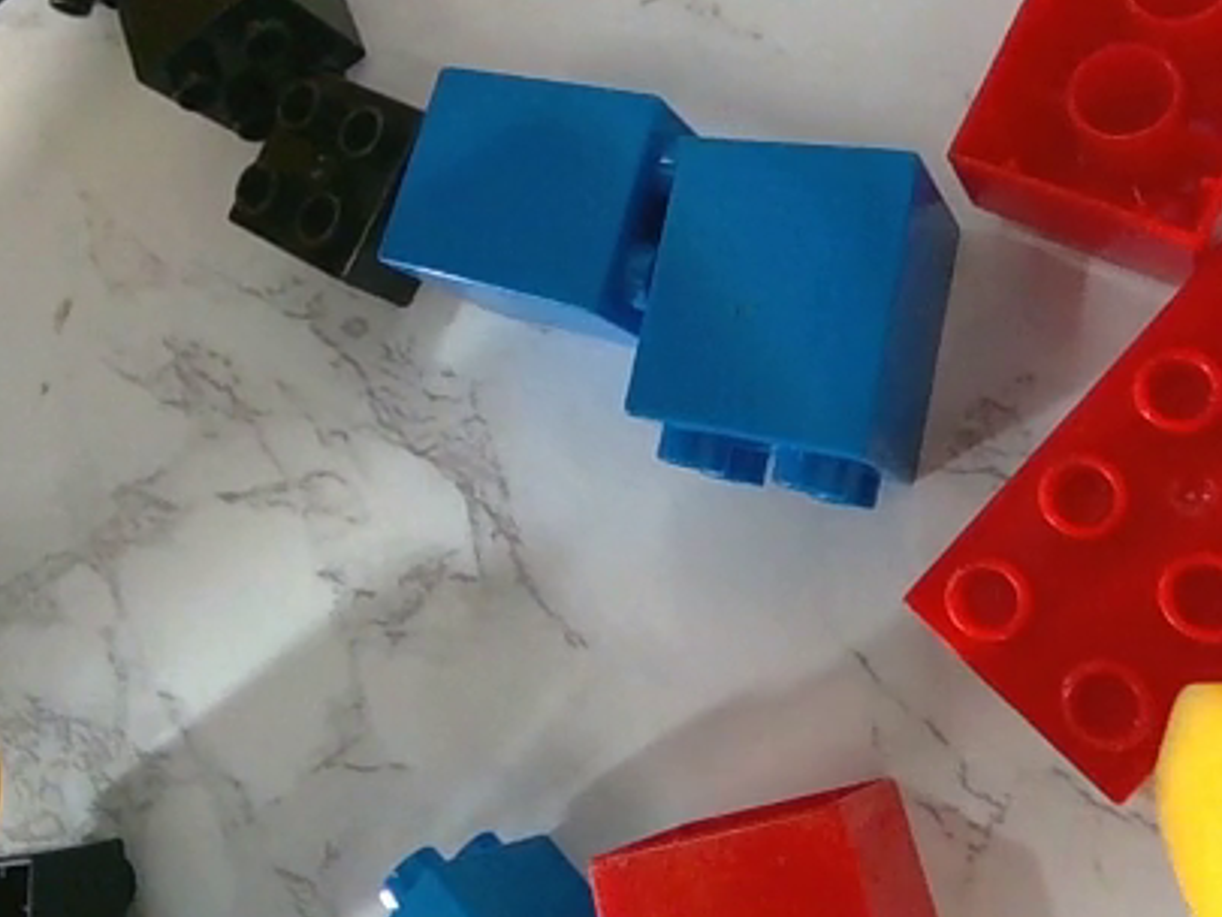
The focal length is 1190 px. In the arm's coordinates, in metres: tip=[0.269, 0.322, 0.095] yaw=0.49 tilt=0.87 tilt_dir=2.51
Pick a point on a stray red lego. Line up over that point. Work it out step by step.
Stray red lego: at (795, 900)
Where the gripper would land: (850, 725)
Error right in the image: about 0.002 m
Error up in the image: about -0.018 m
Image right, in the arm's axes = (cos(yaw), sin(yaw)) = (cos(0.49), sin(0.49)) = (0.882, 0.471)
Image up, in the arm's axes = (-sin(yaw), cos(yaw)) = (-0.471, 0.882)
Move = error right * image right + error up * image up = 0.002 * (0.882, 0.471) + (-0.018) * (-0.471, 0.882) = (0.010, -0.015) m
Target = tip + move = (0.269, 0.322) + (0.010, -0.015) = (0.279, 0.307) m
Distance to move = sqrt(0.010^2 + (-0.015)^2) = 0.018 m
Lined up already (within 0.02 m)? 0.018 < 0.02, so yes
